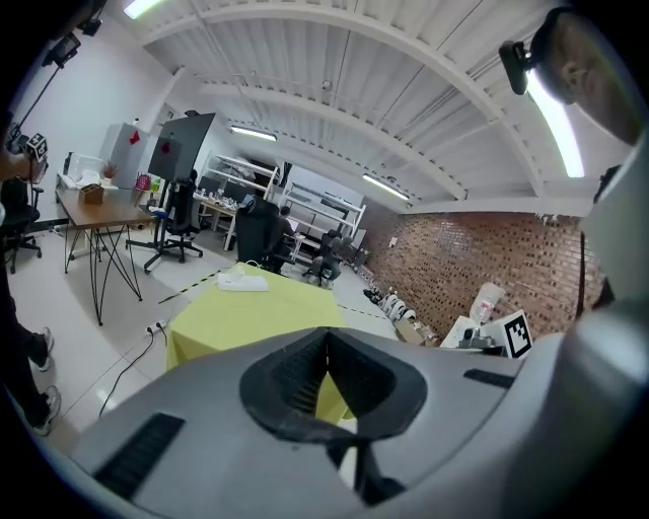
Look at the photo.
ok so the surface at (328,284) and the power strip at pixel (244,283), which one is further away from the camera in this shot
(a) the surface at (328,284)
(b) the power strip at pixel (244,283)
a
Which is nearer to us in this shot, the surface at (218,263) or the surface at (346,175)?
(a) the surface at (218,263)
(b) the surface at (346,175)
a
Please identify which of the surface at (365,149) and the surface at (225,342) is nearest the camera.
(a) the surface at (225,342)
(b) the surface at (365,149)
a
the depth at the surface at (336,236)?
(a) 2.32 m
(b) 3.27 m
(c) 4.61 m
b
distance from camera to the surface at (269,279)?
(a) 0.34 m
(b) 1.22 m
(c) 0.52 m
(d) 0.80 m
d
